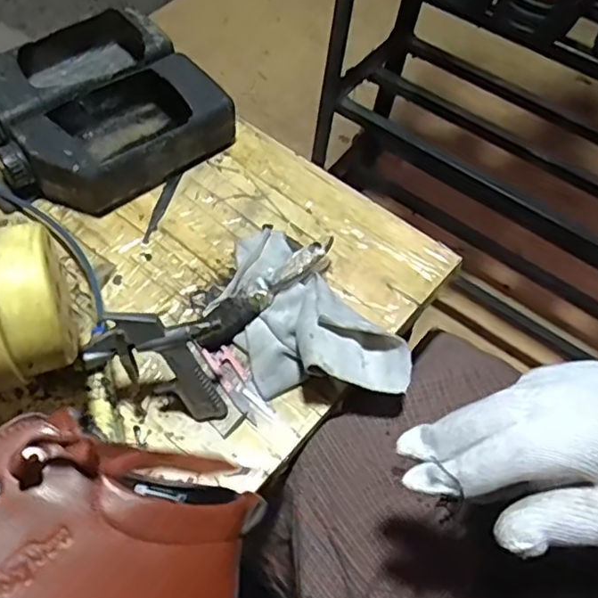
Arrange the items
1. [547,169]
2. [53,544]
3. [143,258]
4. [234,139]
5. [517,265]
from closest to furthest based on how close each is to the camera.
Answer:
1. [53,544]
2. [143,258]
3. [234,139]
4. [547,169]
5. [517,265]

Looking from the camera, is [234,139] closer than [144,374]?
No

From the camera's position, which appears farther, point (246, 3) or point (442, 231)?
point (246, 3)

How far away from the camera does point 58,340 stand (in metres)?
0.34

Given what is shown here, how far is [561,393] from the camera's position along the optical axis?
0.32 m

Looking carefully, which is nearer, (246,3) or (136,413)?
(136,413)

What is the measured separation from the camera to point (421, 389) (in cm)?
53.7

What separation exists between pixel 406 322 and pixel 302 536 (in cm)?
20.5

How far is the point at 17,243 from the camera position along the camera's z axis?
337 mm

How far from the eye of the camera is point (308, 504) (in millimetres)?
476

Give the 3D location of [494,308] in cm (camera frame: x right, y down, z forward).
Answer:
(33.4, 1.6, 106.5)

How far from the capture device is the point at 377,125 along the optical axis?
92.4 centimetres

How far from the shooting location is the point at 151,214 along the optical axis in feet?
2.00

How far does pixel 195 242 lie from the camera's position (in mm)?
594

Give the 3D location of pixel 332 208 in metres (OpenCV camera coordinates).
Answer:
(0.034, -0.092, 0.623)

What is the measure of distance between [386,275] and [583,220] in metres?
0.54

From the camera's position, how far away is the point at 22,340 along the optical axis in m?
0.33

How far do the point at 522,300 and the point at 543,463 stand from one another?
3.187ft

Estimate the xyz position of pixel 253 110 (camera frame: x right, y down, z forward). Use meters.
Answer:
(-0.117, -0.483, 1.541)

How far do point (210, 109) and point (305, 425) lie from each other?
1.059 ft

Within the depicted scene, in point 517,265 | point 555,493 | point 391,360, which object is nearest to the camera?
point 555,493

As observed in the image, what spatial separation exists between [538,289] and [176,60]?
31.75 inches

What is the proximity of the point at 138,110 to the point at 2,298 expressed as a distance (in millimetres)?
409
